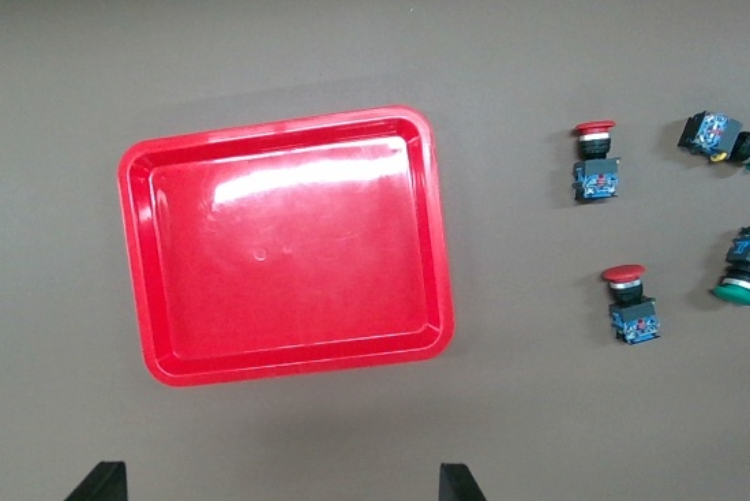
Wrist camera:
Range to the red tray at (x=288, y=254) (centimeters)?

~57.5 centimeters

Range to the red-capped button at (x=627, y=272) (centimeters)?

~54.3 centimeters

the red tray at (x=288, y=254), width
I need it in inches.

~12.9 inches

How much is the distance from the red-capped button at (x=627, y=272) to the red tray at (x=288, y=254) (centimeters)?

~35.5 centimeters

